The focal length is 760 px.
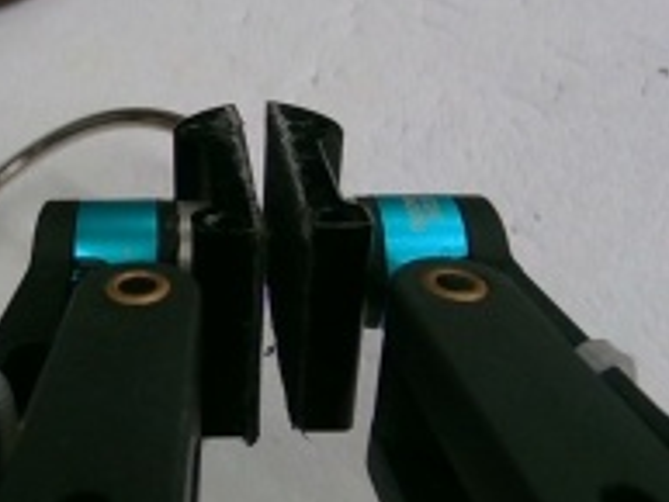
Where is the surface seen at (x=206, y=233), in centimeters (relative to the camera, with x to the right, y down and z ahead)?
(-1.5, -0.2, 8.7)

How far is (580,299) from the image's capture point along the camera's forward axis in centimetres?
16.2

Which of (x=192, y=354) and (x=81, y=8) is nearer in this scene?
(x=192, y=354)

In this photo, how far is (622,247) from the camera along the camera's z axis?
0.169 metres

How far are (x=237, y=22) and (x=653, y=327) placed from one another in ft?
0.390

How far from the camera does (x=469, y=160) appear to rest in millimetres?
178

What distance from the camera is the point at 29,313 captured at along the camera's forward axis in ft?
0.259

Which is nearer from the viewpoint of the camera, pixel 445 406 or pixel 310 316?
pixel 445 406

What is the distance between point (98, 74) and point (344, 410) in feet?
0.398

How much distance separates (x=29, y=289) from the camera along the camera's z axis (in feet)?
0.269

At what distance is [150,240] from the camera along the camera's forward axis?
8.9 centimetres

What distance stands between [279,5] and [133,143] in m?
0.059

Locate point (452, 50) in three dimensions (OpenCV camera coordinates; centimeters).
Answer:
(2.9, -5.1, 19.6)

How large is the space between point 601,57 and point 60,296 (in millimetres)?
160

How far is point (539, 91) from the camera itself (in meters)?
0.191

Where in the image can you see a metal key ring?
(81, 126)

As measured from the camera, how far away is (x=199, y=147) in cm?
10.7

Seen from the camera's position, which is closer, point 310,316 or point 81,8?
point 310,316
